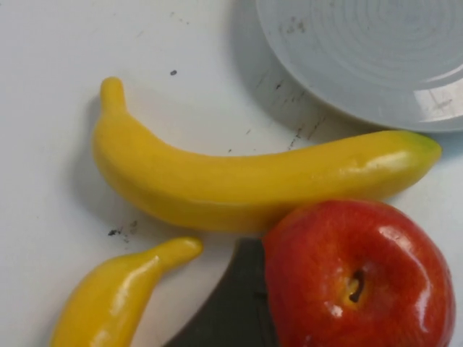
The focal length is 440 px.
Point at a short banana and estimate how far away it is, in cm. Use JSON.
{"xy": [185, 188], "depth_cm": 20.1}
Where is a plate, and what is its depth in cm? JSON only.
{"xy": [381, 61], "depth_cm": 26.1}
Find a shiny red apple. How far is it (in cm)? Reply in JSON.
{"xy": [357, 277], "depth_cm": 15.7}
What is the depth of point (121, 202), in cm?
24.4
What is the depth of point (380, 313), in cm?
14.9
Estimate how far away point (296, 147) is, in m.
0.25
